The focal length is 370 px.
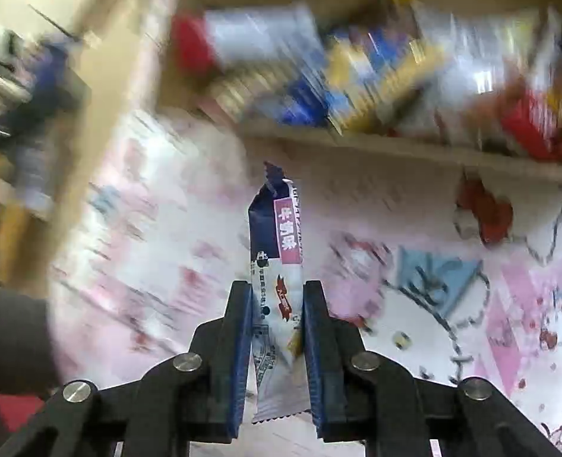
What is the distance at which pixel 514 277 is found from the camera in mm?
188

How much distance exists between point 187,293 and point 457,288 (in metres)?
0.200

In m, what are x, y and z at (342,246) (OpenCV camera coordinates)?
(0.042, 0.013, 0.246)

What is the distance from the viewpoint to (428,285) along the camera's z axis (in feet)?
0.696

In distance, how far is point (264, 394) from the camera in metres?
0.101

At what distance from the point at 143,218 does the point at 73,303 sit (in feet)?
0.448

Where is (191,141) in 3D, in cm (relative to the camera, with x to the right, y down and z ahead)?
(-8.6, -8.3, 33.7)

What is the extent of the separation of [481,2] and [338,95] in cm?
13.5

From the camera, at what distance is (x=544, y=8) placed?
166 millimetres

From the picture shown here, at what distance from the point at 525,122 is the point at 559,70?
0.158 ft

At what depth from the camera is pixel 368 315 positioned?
22.4cm

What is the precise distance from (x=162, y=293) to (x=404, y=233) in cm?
20.0

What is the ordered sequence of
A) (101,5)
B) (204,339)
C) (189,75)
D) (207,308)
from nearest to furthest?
(204,339) → (189,75) → (207,308) → (101,5)

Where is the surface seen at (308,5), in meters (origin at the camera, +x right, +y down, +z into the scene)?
(0.024, -0.186, 0.265)

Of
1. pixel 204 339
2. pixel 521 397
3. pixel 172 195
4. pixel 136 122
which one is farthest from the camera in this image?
pixel 136 122

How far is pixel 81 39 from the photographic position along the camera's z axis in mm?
1870

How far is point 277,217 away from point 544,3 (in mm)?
239

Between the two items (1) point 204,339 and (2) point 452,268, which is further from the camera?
(2) point 452,268

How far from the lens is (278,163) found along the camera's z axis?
0.287 m

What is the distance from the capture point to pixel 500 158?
0.156 m

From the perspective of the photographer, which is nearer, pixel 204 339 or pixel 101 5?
pixel 204 339

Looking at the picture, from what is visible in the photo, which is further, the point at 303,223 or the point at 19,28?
the point at 19,28

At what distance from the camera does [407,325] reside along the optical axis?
211mm
